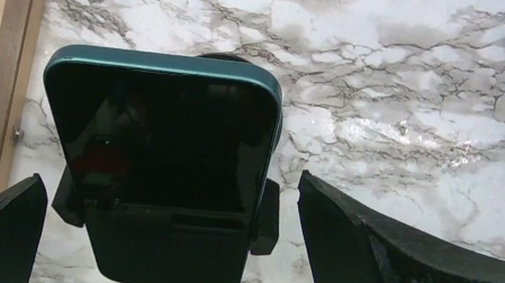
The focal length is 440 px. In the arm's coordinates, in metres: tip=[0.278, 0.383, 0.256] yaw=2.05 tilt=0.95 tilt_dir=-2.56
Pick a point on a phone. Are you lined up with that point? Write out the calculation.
Phone: at (169, 136)
Going straight down, the gripper lands at: (174, 187)
Error right in the picture ~ 0.002 m
Error up in the picture ~ 0.017 m
Picture right, in the arm's axes = (cos(yaw), sin(yaw)) = (cos(2.05), sin(2.05)) = (-0.461, 0.887)
Picture up, in the arm's axes = (-sin(yaw), cos(yaw)) = (-0.887, -0.461)
Move = error right * picture right + error up * picture up = 0.002 * (-0.461, 0.887) + 0.017 * (-0.887, -0.461) = (-0.016, -0.006) m
Target = tip + move = (0.278, 0.383) + (-0.016, -0.006) = (0.262, 0.377) m
Distance to move = sqrt((-0.016)**2 + (-0.006)**2) = 0.017 m
Lined up (within 0.02 m)? 0.017 < 0.02, so yes
